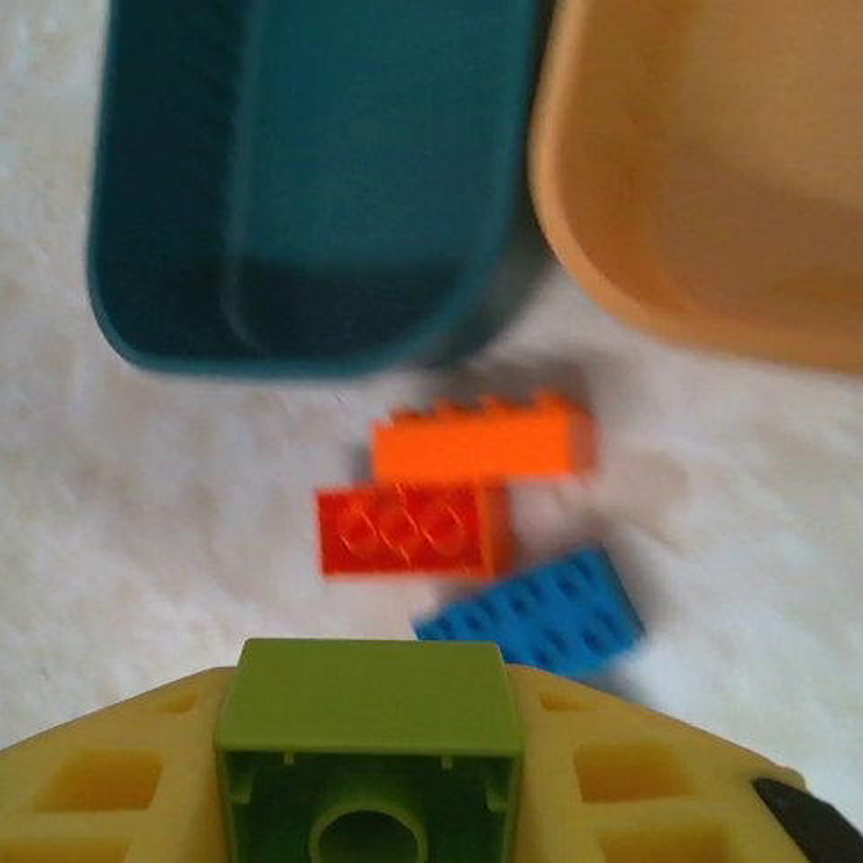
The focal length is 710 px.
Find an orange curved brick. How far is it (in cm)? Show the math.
Location: (498, 441)
Endpoints: (373, 446), (593, 431)
Apparent size = √((593 − 373)² + (446 − 431)²) = 221 px
Physical size ≈ 6.8 cm
Depth = focal length × physical size / apparent size = 710 × 6.8 / 221 = 21.8 cm
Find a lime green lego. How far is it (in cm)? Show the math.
Location: (365, 750)
Endpoints: (216, 751), (522, 751)
Apparent size = 522 − 216 = 306 px
Physical size ≈ 3.0 cm
Depth = focal length × physical size / apparent size = 710 × 3.0 / 306 = 7.0 cm
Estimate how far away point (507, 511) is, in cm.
23.1
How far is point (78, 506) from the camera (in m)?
0.358
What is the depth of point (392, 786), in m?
0.076
